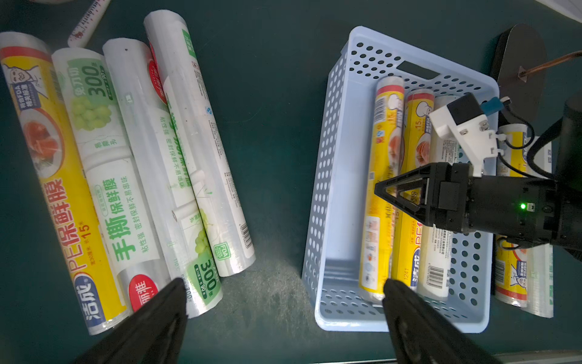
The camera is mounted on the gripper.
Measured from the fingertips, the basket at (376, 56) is 30.3 centimeters away.
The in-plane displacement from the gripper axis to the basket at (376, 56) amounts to 12.2 centimeters right and 10.2 centimeters up.
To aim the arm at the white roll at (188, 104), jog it 11.4 centimeters left and 5.4 centimeters up.
